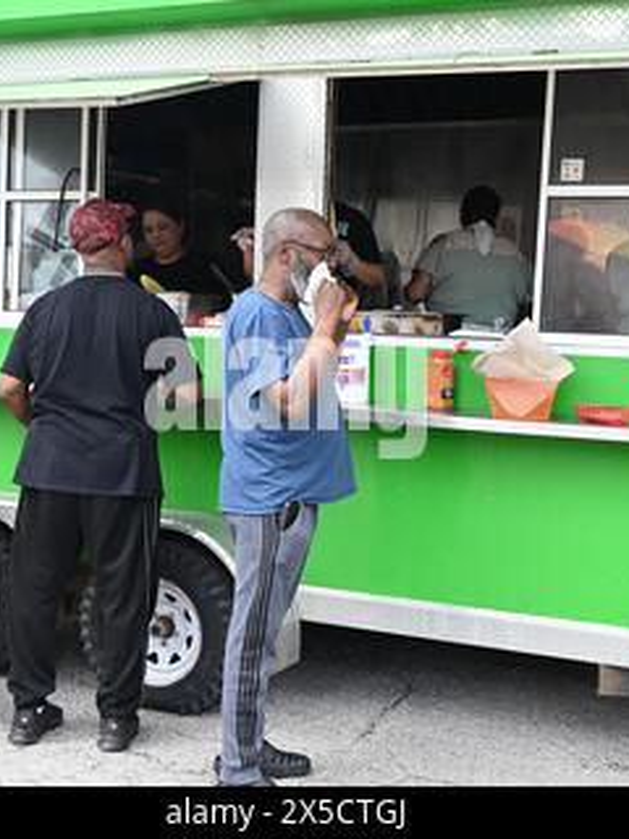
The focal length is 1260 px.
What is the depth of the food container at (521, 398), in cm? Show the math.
Opposite edges: (483, 379), (560, 384)
True size ≈ 25.7 cm
Size in pixels = sqrt((560 - 483)^2 + (384 - 379)^2) = 77 px
Distance = focal length * true size / size in pixels = 1260 * 25.7 / 77 = 420.5 cm
